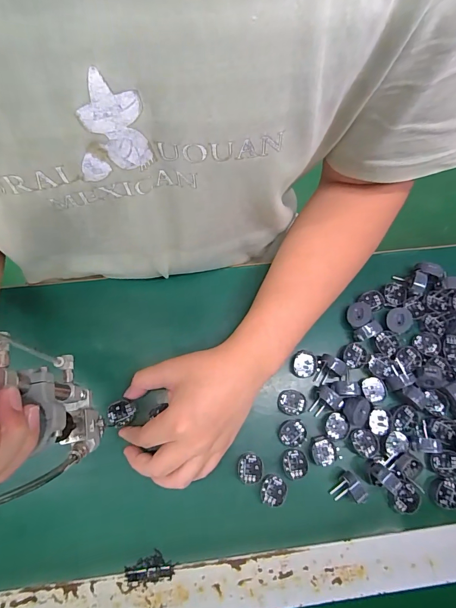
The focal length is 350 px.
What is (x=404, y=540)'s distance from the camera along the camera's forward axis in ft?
1.13

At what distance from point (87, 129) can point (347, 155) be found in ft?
0.73

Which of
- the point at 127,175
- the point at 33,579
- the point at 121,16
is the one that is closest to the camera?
the point at 121,16

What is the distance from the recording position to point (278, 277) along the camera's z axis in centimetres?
35.2

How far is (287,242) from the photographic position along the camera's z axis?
37.4 cm

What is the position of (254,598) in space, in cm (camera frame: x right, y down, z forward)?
(2.4, 27.6, 32.1)

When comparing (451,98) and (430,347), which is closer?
(451,98)

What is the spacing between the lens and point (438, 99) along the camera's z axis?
0.824ft

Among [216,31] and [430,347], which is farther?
[430,347]

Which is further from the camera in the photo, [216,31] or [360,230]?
[360,230]

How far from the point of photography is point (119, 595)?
0.32 meters

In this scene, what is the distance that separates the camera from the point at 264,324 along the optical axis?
330mm

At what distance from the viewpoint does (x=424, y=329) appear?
391 mm

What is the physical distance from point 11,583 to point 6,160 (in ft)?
1.21

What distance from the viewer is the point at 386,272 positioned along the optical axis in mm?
417

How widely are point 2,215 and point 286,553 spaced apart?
38.7 cm

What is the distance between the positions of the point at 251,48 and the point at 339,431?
0.33m

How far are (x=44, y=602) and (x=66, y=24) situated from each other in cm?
44.0

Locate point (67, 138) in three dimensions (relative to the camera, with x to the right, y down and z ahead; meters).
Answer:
(-0.097, -0.099, 0.212)

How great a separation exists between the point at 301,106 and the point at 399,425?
1.031 ft

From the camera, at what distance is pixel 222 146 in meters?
0.23

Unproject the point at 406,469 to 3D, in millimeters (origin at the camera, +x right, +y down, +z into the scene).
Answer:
(177, 164, 340)

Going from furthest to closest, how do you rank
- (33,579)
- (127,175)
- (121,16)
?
(33,579)
(127,175)
(121,16)
